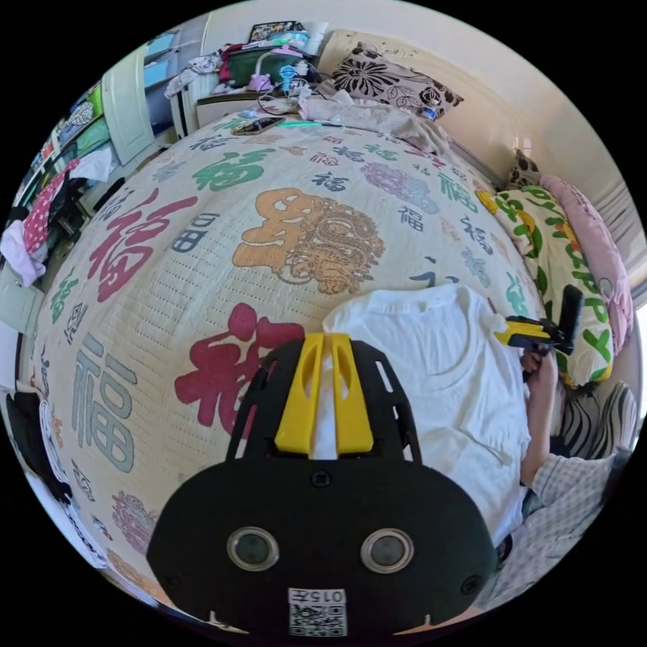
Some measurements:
(1) Estimate depth: the spot at (453, 286). Round it. Tell me briefly.
Solution: 10 inches from the camera.
(2) Judge whether the spot at (373, 172) lies more than 8.9 inches away from the camera.
Solution: Yes
(3) I want to know how far the spot at (275, 273) is from the camera. Round it. Tell me briefly.
Solution: Close to 8 inches.
(4) Along the viewing direction, how far away is the spot at (221, 286)? Round it. Tell me briefly.
Solution: Depth: 7 inches.
(5) Less than 4.1 inches between the lens and the spot at (345, 441)?
Solution: Yes
